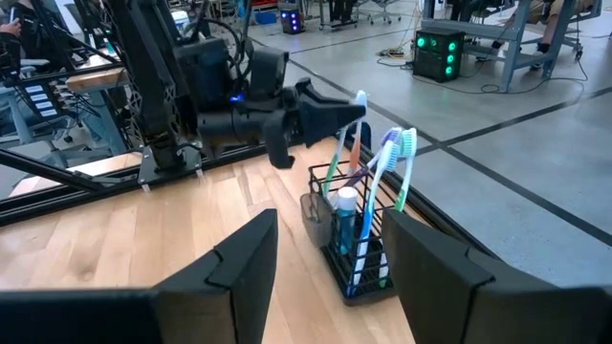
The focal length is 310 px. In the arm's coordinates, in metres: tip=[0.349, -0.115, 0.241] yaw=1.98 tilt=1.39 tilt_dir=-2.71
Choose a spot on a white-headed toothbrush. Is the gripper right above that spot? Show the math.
White-headed toothbrush: pixel (359, 100)
Where the gripper would land: below the image
Offset right in the image ≈ 0.045 m
Offset up in the image ≈ 0.268 m
Image right, in the arm's axes = (cos(yaw), sin(yaw)) = (cos(1.98), sin(1.98)) = (-0.398, 0.917)
Image up, in the arm's axes = (-sin(yaw), cos(yaw)) = (-0.917, -0.398)
Move = offset right * image right + offset up * image up = 0.045 * (-0.398, 0.917) + 0.268 * (-0.917, -0.398) = (-0.264, -0.065) m
New position = tip + move = (0.349, -0.115) + (-0.264, -0.065) = (0.085, -0.180) m
Length of the move = sqrt((-0.264)^2 + (-0.065)^2) = 0.272 m
Lined up (within 0.02 m)? 0.272 >= 0.02, so no
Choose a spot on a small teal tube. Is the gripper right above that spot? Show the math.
Small teal tube: pixel (346, 207)
Where the gripper would land: below the image
Offset right in the image ≈ 0.018 m
Offset up in the image ≈ 0.195 m
Image right, in the arm's axes = (cos(yaw), sin(yaw)) = (cos(1.98), sin(1.98)) = (-0.398, 0.917)
Image up, in the arm's axes = (-sin(yaw), cos(yaw)) = (-0.917, -0.398)
Move = offset right * image right + offset up * image up = 0.018 * (-0.398, 0.917) + 0.195 * (-0.917, -0.398) = (-0.186, -0.061) m
New position = tip + move = (0.349, -0.115) + (-0.186, -0.061) = (0.163, -0.176) m
Length of the move = sqrt((-0.186)^2 + (-0.061)^2) = 0.196 m
Lined up (within 0.02 m)? 0.196 >= 0.02, so no
